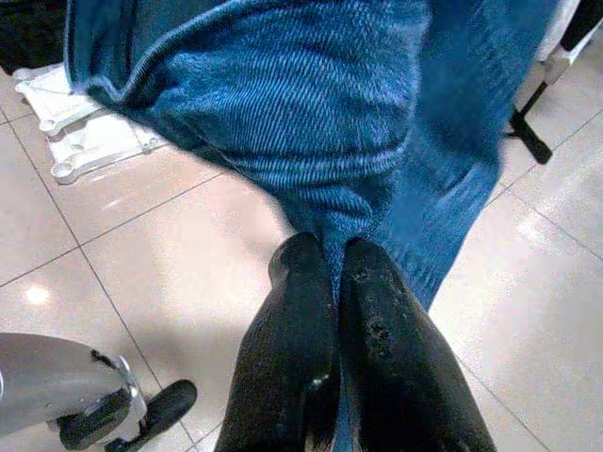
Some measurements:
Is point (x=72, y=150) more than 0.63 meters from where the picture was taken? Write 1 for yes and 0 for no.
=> 1
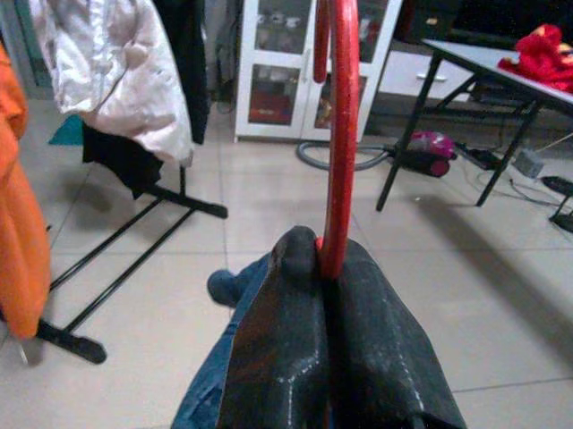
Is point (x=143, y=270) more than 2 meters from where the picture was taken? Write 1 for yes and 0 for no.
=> 0
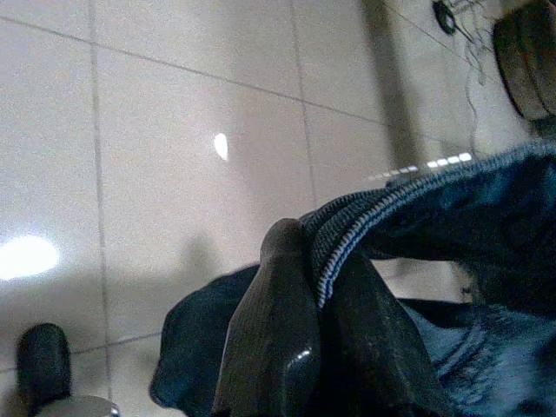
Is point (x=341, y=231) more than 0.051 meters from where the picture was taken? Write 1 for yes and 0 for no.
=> 1
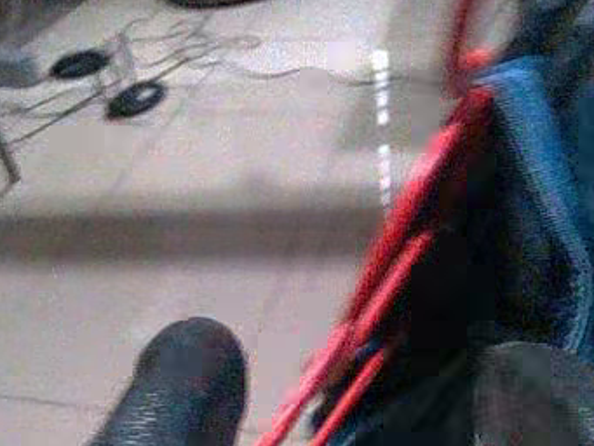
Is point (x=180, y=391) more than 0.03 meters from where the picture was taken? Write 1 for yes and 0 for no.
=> 1
